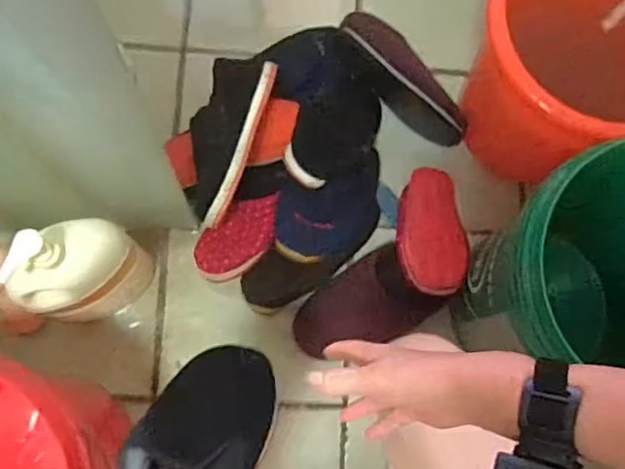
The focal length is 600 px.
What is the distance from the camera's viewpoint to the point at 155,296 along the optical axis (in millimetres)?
942

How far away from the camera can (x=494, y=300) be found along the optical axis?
749 mm

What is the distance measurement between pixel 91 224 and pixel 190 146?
221mm

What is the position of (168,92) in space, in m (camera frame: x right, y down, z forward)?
(-0.240, -0.231, 1.040)

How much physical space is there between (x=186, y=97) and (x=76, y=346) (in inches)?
17.87

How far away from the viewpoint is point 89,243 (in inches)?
28.79

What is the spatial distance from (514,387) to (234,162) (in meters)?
0.541

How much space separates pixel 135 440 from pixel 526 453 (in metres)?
0.299

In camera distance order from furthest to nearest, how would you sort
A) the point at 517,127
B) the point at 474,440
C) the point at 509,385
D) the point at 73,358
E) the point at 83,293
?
1. the point at 73,358
2. the point at 517,127
3. the point at 83,293
4. the point at 474,440
5. the point at 509,385

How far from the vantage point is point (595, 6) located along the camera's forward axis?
90.7cm

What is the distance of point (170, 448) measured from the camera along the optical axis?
18.40 inches

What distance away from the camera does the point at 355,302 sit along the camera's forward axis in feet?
2.889

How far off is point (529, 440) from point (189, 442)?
0.262 metres

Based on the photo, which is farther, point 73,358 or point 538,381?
point 73,358

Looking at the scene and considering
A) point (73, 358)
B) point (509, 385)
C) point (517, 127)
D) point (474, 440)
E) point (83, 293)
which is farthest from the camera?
point (73, 358)

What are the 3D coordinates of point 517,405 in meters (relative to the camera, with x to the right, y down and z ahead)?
(0.137, 0.115, 0.386)

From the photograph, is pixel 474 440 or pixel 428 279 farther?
pixel 428 279

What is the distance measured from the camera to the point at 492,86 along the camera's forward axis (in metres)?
0.841

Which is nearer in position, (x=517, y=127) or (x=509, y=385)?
(x=509, y=385)

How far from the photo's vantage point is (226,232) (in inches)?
35.56

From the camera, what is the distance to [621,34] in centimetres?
90.2

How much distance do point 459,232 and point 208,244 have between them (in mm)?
388

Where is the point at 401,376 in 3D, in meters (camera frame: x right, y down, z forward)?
(0.065, 0.105, 0.425)
